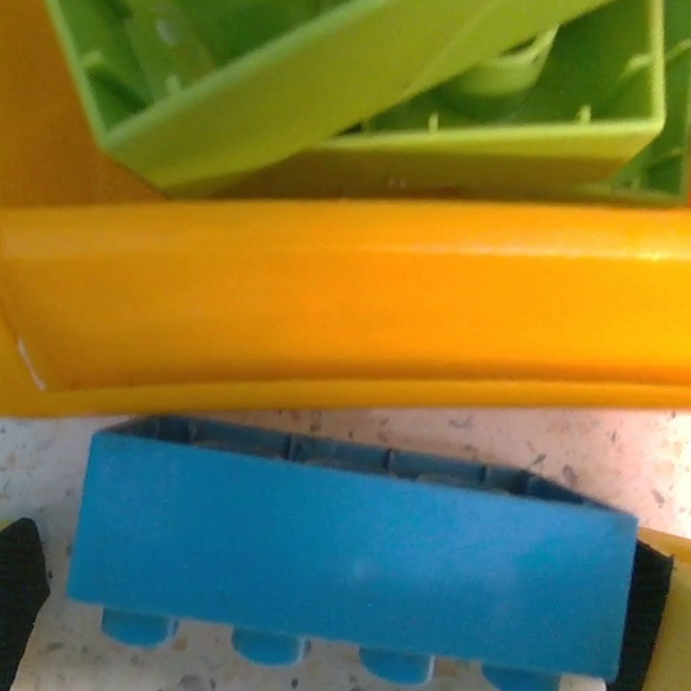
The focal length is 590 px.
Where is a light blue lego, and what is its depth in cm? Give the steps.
Position in the image: (346, 556)
Endpoints: (79, 518), (629, 599)
Size in the image = sqrt((629 - 79)**2 + (599 - 518)**2) = 556 px
Real size ~ 6.3 cm
Depth = focal length * real size / size in the image = 590 * 6.3 / 556 = 6.7 cm
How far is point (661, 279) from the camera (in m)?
0.057
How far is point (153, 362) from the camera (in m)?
0.061
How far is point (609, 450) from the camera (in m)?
0.099
